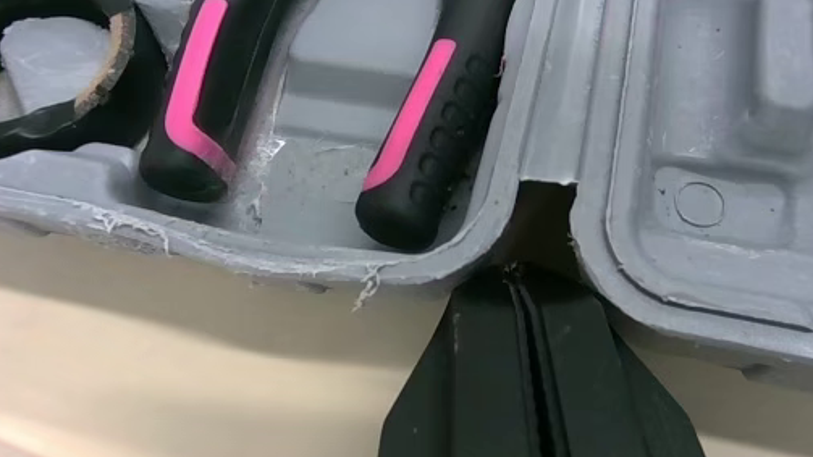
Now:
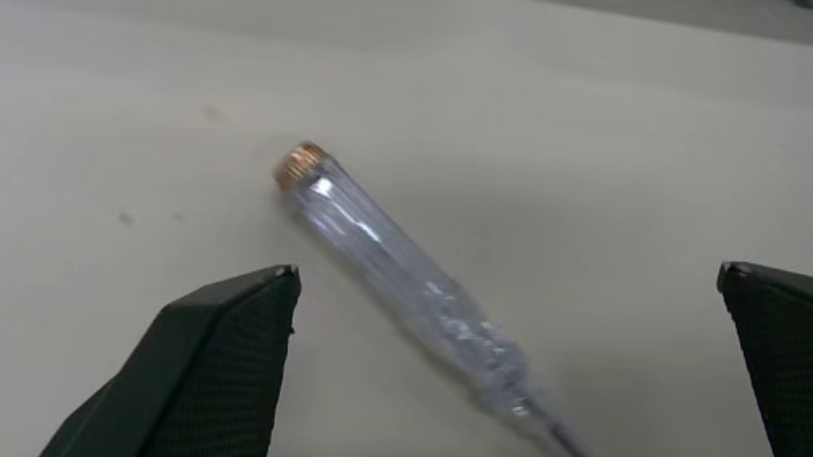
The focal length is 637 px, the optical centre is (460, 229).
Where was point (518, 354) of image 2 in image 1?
out of view
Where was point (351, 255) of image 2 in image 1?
out of view
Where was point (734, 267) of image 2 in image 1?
on the gripper
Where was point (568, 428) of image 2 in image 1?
out of view
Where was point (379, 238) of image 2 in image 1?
out of view
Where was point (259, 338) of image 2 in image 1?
on the gripper
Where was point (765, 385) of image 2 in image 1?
on the gripper
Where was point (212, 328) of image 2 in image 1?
on the gripper
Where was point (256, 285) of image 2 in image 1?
on the gripper
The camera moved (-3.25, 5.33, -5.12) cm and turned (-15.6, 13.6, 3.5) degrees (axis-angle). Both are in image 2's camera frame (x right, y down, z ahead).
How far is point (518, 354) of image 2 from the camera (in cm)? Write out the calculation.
In image 1: out of view, so can't triangulate
Depth ≈ 14.2 cm
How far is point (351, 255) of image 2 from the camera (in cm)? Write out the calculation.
In image 1: out of view, so can't triangulate
Depth ≈ 13.8 cm
